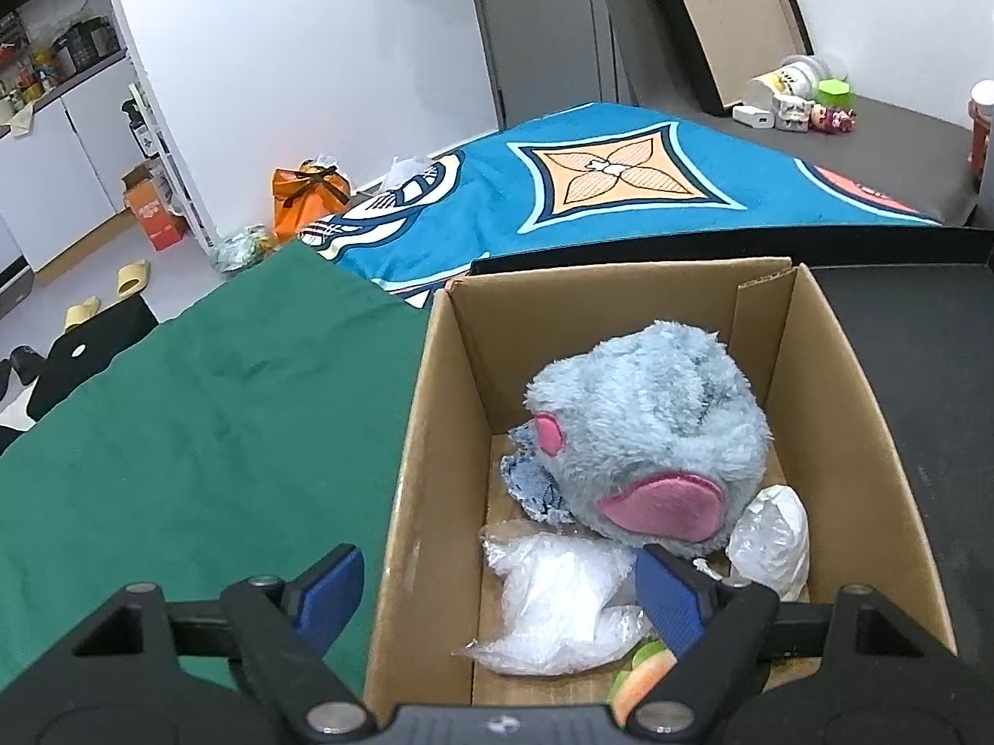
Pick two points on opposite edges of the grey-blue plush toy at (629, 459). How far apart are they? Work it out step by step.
Actual size ≈ 8.9 cm
Edge pixels: (565, 508), (744, 374)
Size in the image = sqrt((744 - 565)^2 + (508 - 374)^2) = 224 px
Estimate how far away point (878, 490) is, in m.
0.150
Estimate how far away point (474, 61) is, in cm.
140.7
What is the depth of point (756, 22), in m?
0.650
